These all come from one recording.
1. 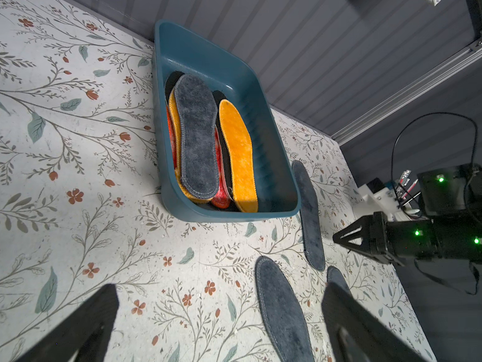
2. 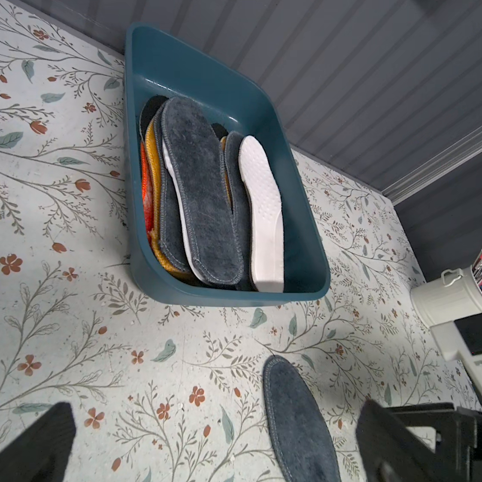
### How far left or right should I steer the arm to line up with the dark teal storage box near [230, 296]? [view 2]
1.4 centimeters right, roughly.

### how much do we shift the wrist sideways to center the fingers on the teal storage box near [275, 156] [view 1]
It comes to 11.0 centimeters right.

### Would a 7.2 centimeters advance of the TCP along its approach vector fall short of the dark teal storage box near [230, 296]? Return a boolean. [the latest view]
true

